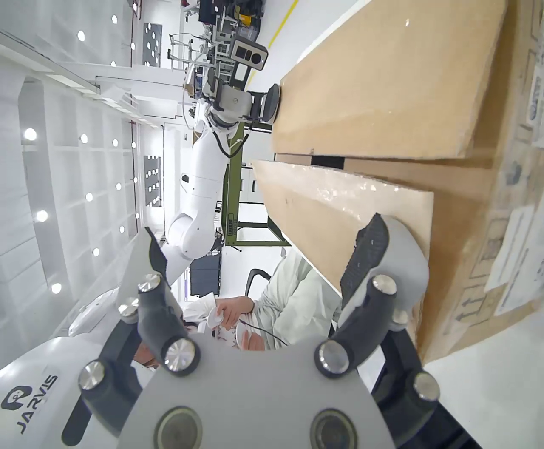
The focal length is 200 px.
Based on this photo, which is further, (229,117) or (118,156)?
(118,156)

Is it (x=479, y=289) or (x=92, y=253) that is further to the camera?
(x=92, y=253)

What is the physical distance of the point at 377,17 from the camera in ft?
0.421

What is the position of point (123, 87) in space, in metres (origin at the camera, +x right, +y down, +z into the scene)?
(-3.541, -3.259, 4.902)

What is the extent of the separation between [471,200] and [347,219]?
2.76 inches

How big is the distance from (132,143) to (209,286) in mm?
5259

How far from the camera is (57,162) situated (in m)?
4.082

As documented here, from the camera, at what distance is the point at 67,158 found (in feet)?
14.202

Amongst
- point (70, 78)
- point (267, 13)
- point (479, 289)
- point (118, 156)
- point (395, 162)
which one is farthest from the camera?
point (118, 156)

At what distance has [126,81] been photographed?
4868 mm

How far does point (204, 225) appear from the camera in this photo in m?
0.518

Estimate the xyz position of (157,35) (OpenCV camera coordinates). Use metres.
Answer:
(-2.848, -4.873, 5.093)

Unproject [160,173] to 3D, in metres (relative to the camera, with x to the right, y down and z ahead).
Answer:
(-3.434, -1.432, 6.690)

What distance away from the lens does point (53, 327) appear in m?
3.975

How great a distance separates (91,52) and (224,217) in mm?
6003

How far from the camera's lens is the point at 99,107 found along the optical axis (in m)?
5.152

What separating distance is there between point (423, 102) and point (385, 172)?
45 millimetres

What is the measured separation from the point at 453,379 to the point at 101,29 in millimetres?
7280

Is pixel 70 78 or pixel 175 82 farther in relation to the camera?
pixel 175 82

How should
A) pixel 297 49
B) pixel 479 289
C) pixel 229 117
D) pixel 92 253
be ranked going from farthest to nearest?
pixel 92 253 → pixel 297 49 → pixel 229 117 → pixel 479 289

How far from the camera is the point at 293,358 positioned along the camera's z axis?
5.9 cm

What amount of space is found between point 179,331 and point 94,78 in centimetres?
668.7

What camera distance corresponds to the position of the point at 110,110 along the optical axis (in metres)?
5.574
